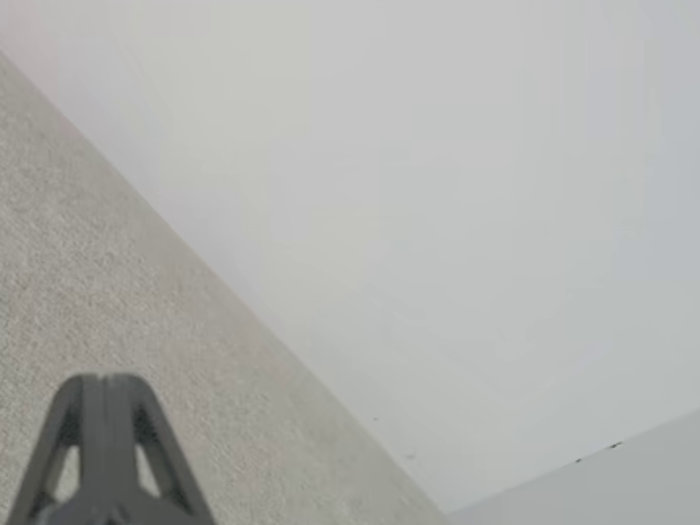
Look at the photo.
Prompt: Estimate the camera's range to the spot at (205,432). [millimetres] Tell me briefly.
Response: 303 mm.

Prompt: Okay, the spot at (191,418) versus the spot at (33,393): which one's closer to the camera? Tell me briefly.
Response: It looks like the spot at (33,393) is nearer.

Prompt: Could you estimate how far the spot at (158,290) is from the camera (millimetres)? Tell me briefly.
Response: The depth is 338 mm.

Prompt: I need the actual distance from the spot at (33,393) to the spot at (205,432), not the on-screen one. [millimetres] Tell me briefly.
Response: About 90 mm.

